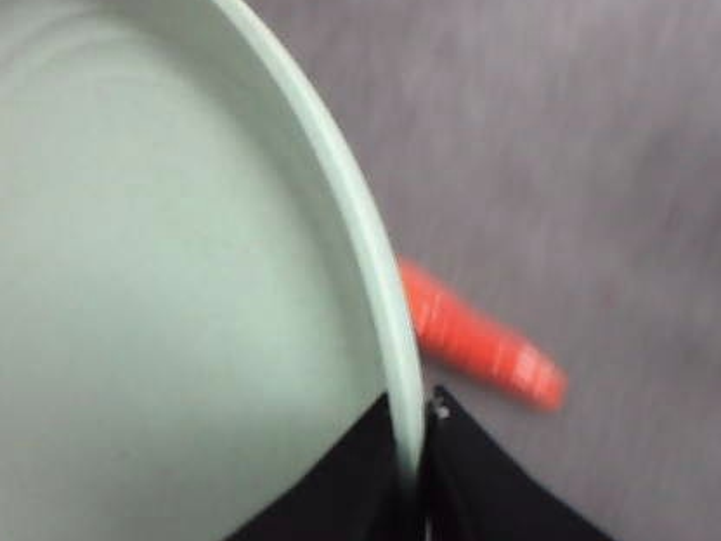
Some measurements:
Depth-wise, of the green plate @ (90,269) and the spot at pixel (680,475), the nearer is the green plate @ (90,269).
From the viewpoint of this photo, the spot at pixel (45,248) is 188 millimeters away.
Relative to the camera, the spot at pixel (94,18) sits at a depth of 166 millimeters.
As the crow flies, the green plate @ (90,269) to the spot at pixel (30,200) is 25 millimeters.
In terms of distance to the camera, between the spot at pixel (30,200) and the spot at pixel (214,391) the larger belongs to the spot at pixel (30,200).
